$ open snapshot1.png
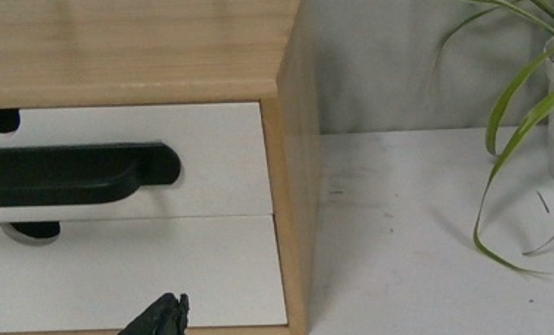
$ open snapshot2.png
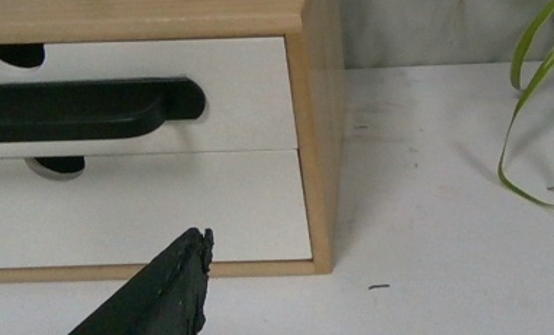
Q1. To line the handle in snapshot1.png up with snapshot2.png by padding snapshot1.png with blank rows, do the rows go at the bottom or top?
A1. Bottom

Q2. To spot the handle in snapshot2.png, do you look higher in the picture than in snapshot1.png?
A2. Yes

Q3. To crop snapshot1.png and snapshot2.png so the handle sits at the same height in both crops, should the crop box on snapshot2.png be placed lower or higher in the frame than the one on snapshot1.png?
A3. Higher

